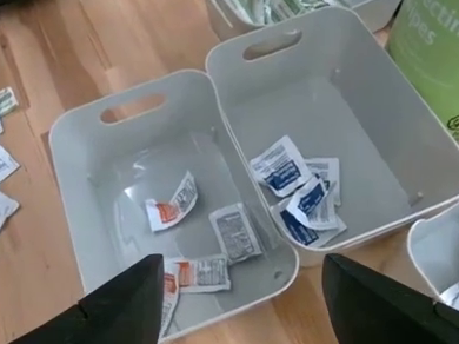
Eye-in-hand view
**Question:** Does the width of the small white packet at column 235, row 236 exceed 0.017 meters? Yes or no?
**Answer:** yes

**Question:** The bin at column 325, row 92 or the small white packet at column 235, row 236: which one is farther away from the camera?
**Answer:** the bin

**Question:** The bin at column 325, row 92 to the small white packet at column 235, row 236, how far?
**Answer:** 0.18 meters

